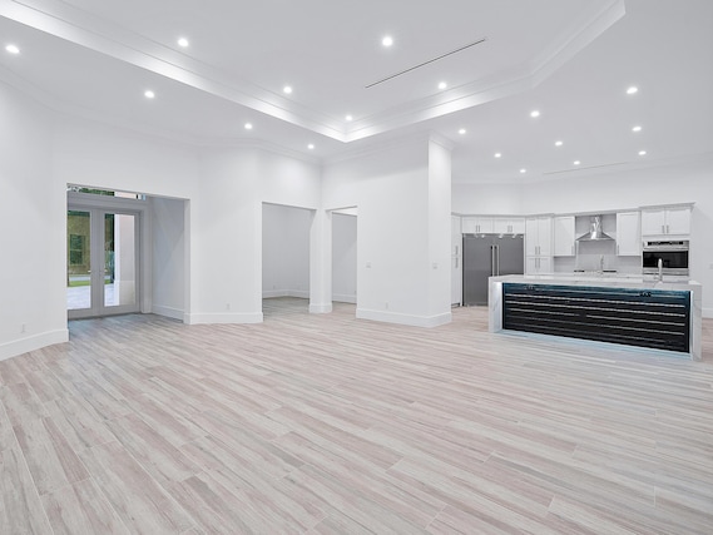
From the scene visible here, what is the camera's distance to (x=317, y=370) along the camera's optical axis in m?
4.03

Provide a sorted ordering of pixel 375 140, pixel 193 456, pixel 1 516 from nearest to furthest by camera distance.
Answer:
pixel 1 516, pixel 193 456, pixel 375 140

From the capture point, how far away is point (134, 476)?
2.01 meters

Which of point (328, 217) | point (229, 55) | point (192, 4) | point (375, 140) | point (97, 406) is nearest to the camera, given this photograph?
point (97, 406)

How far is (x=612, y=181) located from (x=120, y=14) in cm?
1016

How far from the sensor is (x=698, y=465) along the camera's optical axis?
7.40ft

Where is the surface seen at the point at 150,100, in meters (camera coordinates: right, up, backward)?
(-2.96, 2.40, -5.17)

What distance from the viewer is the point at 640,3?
3.40 meters

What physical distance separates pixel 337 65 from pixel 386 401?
4235 millimetres

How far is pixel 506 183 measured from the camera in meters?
10.4

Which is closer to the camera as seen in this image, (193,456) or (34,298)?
(193,456)

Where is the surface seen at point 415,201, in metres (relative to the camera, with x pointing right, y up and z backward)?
(1.07, 1.22, -6.76)

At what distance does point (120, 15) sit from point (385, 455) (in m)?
4.91

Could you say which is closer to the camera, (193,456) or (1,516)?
(1,516)

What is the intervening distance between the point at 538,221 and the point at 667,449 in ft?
27.6

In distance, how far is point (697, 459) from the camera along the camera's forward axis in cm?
233

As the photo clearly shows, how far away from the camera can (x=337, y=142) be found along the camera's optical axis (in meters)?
7.07

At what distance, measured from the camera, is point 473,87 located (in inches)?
214

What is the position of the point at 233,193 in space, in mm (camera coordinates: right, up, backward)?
(-2344, 1407, -6898)

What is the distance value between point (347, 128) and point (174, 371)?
206 inches

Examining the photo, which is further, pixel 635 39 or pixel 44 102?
pixel 44 102

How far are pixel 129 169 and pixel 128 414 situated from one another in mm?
4595

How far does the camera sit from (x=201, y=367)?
407 centimetres
